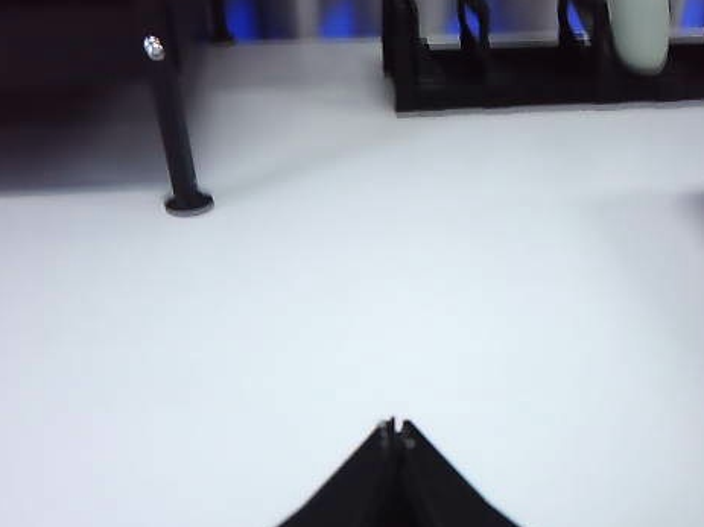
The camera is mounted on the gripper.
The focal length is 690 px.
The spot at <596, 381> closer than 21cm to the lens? no
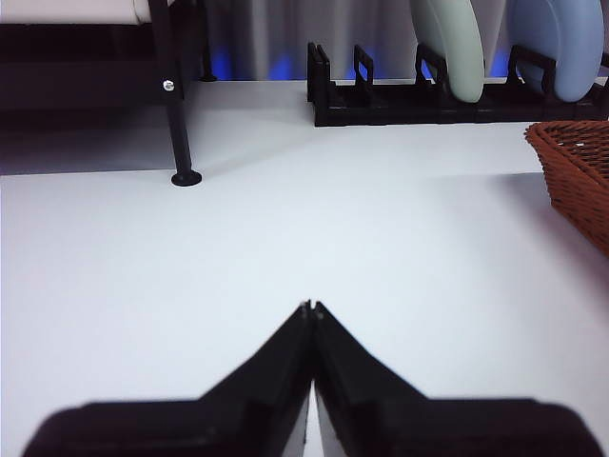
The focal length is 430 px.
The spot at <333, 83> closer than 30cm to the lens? no
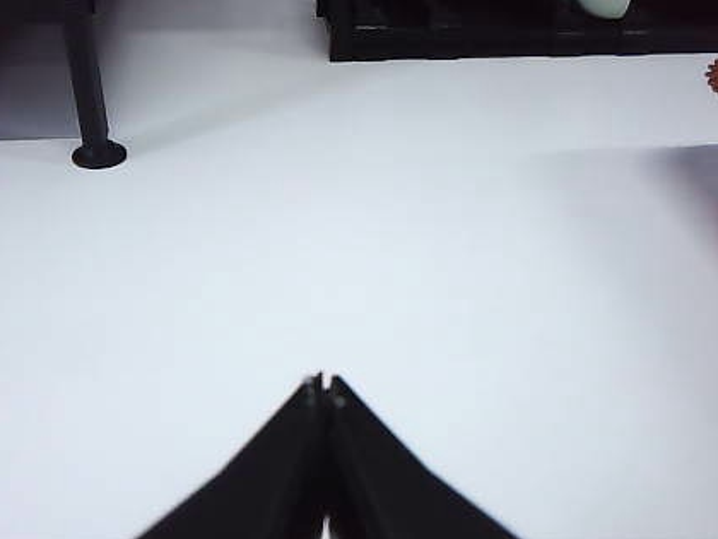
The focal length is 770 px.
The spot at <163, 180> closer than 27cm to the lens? no
